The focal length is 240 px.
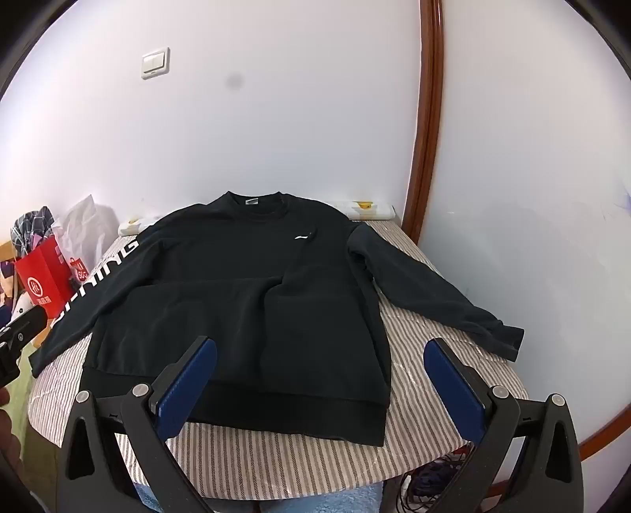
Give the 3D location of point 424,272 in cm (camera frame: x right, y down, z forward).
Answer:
(23.5, 1.5, 50.7)

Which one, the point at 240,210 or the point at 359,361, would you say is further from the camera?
the point at 240,210

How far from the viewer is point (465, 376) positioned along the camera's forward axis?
7.1cm

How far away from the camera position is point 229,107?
53.5cm

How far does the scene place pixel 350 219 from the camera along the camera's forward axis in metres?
0.734

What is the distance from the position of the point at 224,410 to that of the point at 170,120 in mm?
709

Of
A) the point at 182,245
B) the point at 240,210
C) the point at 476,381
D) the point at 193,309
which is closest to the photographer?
the point at 476,381

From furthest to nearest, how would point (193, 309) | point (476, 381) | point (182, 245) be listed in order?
point (182, 245), point (193, 309), point (476, 381)

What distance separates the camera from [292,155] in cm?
65.6

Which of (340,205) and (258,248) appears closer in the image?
(258,248)

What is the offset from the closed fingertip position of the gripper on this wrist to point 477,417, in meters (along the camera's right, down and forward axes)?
(0.050, 0.012, -0.075)

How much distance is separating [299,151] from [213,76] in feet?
1.134

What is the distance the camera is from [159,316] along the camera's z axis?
1.139 ft

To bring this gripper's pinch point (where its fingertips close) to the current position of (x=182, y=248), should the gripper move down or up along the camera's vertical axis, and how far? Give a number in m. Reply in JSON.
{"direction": "up", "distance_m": 0.076}

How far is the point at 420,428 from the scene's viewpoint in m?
0.243

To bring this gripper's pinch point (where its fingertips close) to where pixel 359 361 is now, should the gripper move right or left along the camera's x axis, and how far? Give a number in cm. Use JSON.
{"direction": "right", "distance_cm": 5.5}

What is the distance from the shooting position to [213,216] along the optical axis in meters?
0.628

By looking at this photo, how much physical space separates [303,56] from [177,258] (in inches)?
24.55

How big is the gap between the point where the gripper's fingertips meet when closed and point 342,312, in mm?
264

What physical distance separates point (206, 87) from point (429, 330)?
783 mm

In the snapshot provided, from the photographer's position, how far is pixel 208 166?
2.024 ft

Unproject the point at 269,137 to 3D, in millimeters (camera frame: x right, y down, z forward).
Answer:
(-139, -360, 614)

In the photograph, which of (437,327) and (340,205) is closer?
(437,327)

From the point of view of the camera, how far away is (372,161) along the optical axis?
0.707m

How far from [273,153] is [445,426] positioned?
2.410 ft

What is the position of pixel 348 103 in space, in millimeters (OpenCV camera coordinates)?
(83, -467, 588)

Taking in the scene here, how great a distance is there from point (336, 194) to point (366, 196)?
10.3 cm
